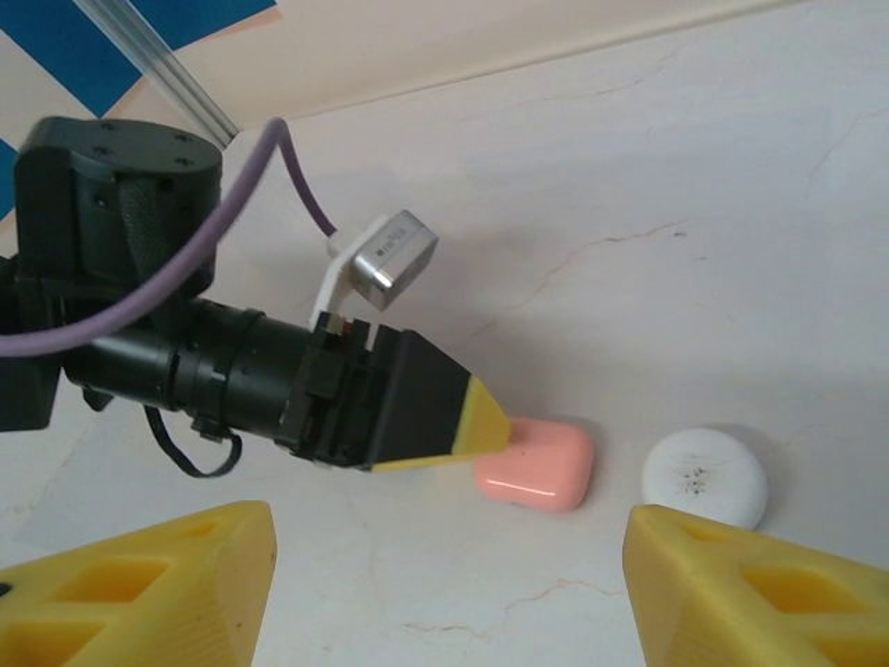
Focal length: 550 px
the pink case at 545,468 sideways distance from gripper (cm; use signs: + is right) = 4.7
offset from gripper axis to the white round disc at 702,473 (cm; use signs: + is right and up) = 10.6, -8.1
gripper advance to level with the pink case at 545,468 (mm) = 135
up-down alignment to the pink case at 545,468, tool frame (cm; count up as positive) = -10.3
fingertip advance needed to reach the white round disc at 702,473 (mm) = 108
